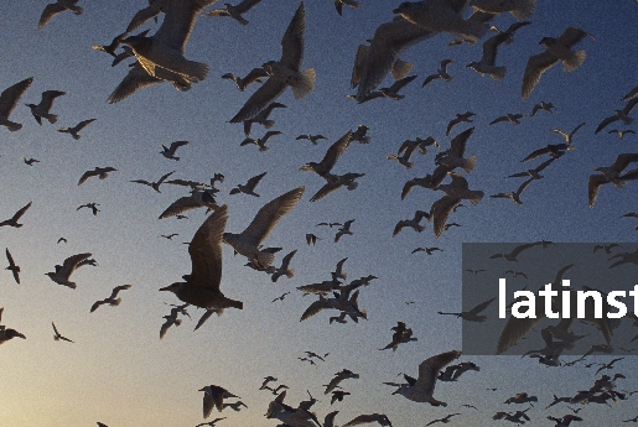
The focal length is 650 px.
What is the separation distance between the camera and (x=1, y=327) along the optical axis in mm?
22501

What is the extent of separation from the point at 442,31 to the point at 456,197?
7030 millimetres

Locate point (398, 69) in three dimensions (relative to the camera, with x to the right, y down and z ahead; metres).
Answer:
(2.00, -3.63, 16.19)

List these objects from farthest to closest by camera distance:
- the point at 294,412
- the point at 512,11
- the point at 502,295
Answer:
the point at 502,295 > the point at 294,412 > the point at 512,11

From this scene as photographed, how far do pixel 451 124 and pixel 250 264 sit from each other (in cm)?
1068

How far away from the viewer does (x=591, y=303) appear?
16785mm

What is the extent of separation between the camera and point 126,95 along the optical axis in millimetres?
14543

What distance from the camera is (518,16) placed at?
1122 cm

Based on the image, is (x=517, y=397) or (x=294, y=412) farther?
(x=517, y=397)

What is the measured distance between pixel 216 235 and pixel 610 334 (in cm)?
1016

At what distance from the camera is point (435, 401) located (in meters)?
15.7

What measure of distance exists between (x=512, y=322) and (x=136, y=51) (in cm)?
956

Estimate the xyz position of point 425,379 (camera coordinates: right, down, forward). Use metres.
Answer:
(2.57, 3.96, 15.72)

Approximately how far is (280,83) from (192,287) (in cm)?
535

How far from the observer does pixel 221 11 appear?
1666 centimetres

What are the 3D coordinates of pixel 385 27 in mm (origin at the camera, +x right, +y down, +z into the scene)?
(1250, -3478, 11984)

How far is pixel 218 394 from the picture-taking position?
62.8 feet

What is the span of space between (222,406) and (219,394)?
1.14 feet

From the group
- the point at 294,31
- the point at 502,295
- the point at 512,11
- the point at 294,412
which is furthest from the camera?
the point at 502,295

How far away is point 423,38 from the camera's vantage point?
1216cm

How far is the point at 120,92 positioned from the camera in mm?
14564

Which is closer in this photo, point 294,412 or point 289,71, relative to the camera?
point 289,71
